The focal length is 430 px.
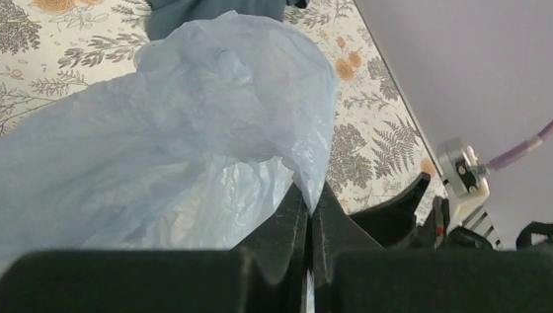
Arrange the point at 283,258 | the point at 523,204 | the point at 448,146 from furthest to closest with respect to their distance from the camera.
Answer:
the point at 523,204 > the point at 448,146 > the point at 283,258

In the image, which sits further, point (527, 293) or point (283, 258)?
point (283, 258)

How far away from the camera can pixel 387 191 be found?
680 mm

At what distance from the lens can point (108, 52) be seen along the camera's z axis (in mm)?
497

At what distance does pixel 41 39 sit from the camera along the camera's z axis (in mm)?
463

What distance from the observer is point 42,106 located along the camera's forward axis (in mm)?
446

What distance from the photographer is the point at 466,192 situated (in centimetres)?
33.9

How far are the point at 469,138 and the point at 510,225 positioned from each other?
0.612 ft

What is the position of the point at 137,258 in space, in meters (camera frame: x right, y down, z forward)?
(-0.011, 0.008, 0.036)

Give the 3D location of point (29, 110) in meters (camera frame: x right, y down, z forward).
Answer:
(-0.242, -0.047, 0.439)

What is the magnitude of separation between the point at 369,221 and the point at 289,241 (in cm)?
37.9

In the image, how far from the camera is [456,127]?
2.598ft

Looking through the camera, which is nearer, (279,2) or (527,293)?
(527,293)

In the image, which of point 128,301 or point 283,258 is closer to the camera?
point 128,301

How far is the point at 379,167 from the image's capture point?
0.685 metres

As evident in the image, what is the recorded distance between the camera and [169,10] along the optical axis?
53.4 cm

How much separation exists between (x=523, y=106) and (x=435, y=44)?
19.2 centimetres

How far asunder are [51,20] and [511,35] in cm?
66.1

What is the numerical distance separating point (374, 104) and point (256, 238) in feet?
2.171

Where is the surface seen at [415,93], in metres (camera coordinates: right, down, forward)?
(0.280, -0.127, 0.825)

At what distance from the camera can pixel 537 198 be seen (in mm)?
723

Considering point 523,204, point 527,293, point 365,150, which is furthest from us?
point 523,204

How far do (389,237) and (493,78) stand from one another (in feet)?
1.423
